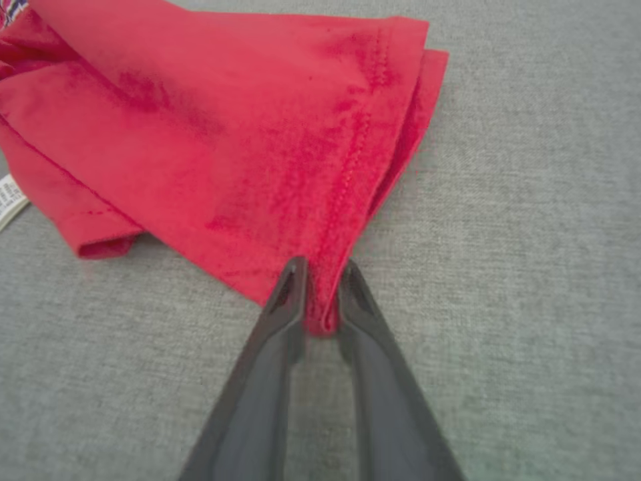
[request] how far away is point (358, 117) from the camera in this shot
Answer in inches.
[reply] Approximately 4.4 inches.
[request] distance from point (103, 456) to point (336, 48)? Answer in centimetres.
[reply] Approximately 15.1 centimetres.
